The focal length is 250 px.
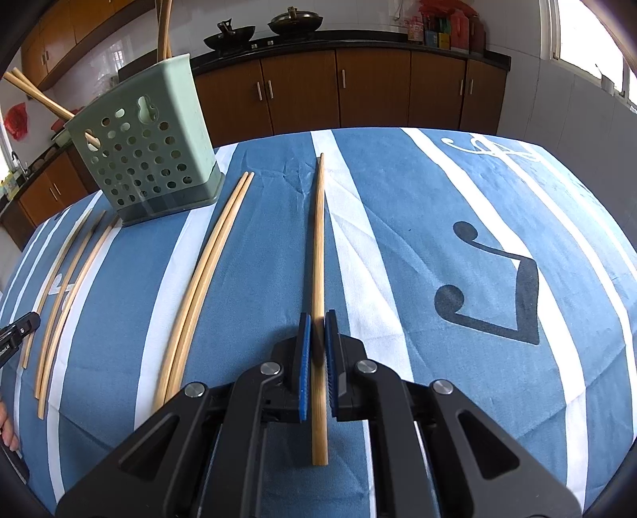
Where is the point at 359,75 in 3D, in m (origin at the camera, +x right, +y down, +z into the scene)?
(0.209, -0.932, 0.980)

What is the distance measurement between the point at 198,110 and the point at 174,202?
8.9 cm

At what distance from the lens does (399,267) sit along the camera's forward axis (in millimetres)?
146

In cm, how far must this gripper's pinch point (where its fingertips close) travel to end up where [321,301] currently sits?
1.4

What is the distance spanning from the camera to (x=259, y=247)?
0.549ft

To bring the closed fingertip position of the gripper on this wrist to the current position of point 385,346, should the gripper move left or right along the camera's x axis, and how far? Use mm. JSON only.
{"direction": "right", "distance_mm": 33}

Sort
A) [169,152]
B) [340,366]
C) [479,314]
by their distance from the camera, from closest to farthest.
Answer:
[340,366], [479,314], [169,152]

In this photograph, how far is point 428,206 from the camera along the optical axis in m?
0.184

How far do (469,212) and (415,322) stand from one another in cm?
11.9

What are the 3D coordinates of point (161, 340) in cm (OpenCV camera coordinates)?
(-9.7, 5.0, 12.4)

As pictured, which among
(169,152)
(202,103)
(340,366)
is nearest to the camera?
(340,366)

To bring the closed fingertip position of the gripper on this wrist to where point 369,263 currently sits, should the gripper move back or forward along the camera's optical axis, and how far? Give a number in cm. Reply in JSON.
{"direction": "forward", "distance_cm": 2.1}

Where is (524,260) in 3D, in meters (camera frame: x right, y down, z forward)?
(0.159, 0.001, 0.139)

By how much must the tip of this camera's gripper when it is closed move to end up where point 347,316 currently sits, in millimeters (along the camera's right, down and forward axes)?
(14, -6, -1)

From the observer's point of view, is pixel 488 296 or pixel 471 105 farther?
pixel 471 105

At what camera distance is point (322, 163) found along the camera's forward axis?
0.233m

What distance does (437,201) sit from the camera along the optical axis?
188 mm

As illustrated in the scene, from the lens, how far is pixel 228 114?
1.071 meters

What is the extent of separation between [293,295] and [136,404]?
0.122m

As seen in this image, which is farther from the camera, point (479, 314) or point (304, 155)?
point (304, 155)

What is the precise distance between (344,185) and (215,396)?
0.188 metres

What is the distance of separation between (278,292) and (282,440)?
0.083 metres

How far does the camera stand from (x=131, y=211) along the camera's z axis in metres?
0.199

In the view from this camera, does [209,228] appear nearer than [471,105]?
Yes

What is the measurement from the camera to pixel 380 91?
105.3 centimetres

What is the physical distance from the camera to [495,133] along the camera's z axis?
1214 mm

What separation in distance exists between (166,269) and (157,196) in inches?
3.28
